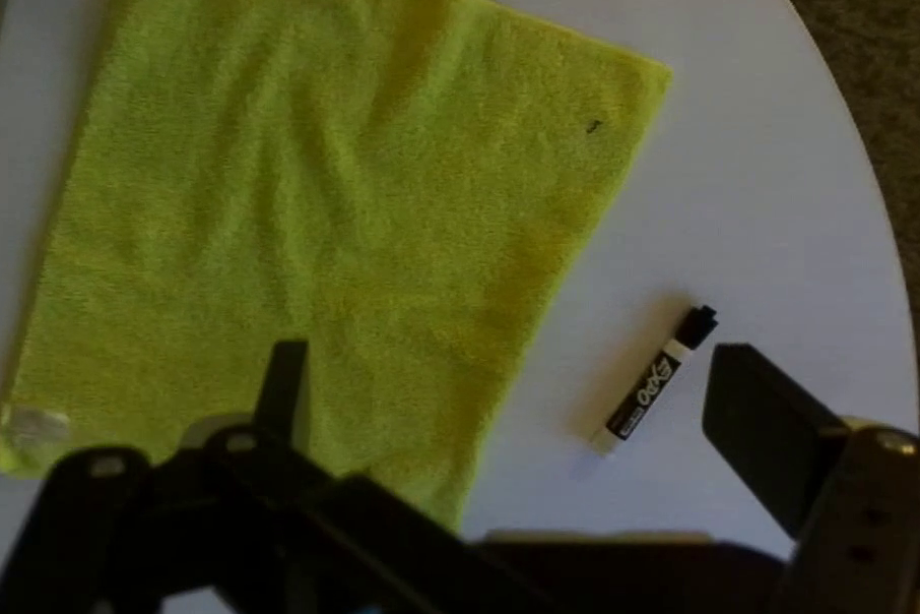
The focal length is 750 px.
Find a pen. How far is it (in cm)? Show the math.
Position in the image: (645, 392)
Endpoints: (610, 435), (710, 307)
Apparent size = √((710 - 610)² + (435 - 307)²) = 162 px
Real size ≈ 10.7 cm
Distance = focal length · real size / apparent size = 750 · 10.7 / 162 = 49.5 cm
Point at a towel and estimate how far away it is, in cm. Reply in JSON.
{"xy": [345, 190], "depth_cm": 43.5}
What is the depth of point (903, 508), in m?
0.093
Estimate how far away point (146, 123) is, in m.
0.417
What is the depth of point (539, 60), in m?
0.423
